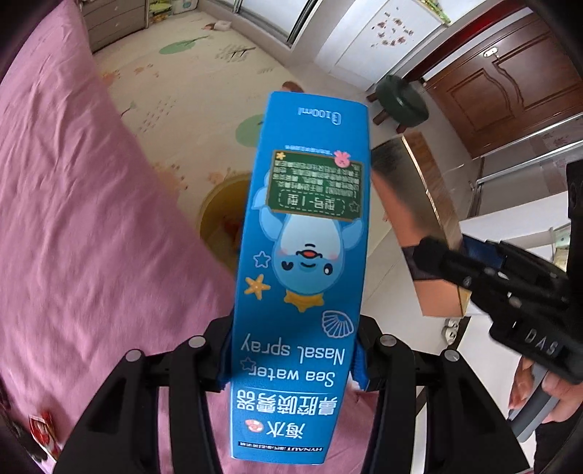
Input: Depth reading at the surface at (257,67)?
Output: 86.3 centimetres
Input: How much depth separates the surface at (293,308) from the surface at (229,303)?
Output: 12.8 centimetres
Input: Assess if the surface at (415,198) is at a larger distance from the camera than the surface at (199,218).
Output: no
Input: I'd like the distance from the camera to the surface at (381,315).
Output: 92.0 centimetres
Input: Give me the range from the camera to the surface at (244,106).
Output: 80.5 centimetres
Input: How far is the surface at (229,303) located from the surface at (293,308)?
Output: 14.6 centimetres
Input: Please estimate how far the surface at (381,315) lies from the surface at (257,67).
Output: 134.1 centimetres
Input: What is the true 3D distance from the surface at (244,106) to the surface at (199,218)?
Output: 65.1 centimetres
